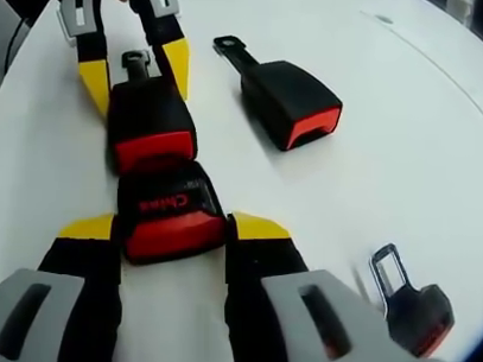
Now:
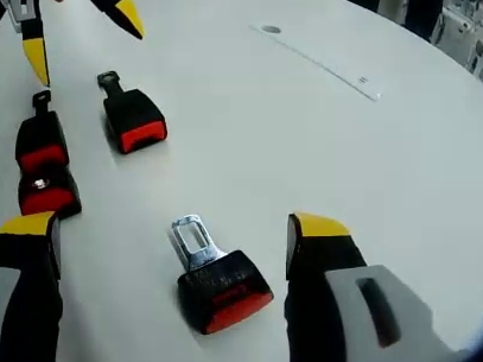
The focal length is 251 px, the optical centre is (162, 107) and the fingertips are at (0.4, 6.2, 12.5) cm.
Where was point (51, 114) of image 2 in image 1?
[162, 83]
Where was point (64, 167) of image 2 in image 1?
[195, 164]
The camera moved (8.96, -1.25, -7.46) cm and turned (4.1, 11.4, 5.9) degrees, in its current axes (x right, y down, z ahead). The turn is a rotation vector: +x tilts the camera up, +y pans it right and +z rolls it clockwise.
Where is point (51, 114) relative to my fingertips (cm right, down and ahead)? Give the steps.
Match in image 1: (162, 83)
Lens distortion: too large to triangulate
Depth: about 26.1 cm
Right of the camera: about -12.4 cm
Down from the camera: about 0.8 cm
From the fingertips = (right, down, depth) - fingertips = (-12.4, 0.8, 26.1) - (0.4, 6.2, 12.5) = (-12.8, -5.4, 13.6) cm
Between the fingers? no
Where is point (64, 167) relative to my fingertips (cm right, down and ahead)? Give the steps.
Match in image 1: (195, 164)
Lens distortion: too large to triangulate
Depth: about 20.9 cm
Right of the camera: about -8.8 cm
Down from the camera: about 5.5 cm
From the fingertips = (right, down, depth) - fingertips = (-8.8, 5.5, 20.9) - (0.4, 6.2, 12.5) = (-9.2, -0.7, 8.4) cm
Between the fingers? no
